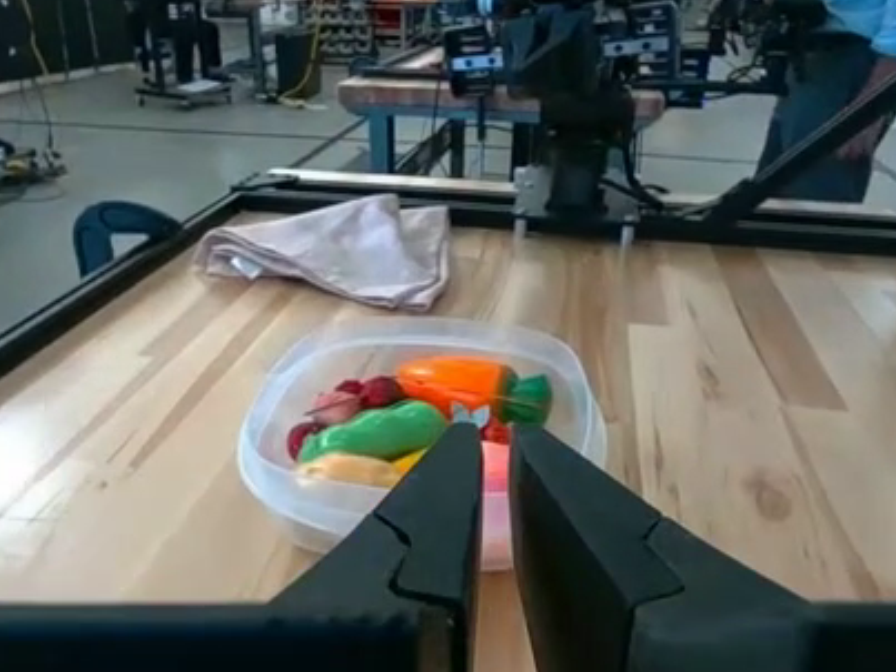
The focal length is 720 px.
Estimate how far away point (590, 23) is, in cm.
53.5
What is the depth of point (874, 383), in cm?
48.5
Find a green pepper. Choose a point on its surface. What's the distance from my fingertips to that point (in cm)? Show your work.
Where the fingertips would meet: pixel (508, 463), depth ≈ 11.0 cm
Green pepper: pixel (394, 430), depth ≈ 37.1 cm
Ahead = object depth − fingertip depth = 37.1 − 11.0 = 26.1 cm
Right of the fingertips ≈ -3.4 cm
Down from the fingertips ≈ 2.9 cm
Total distance = √(ahead² + right² + down²) = √(26.1² + (-3.4)² + 2.9²) = 26.5 cm
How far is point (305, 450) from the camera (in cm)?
35.5
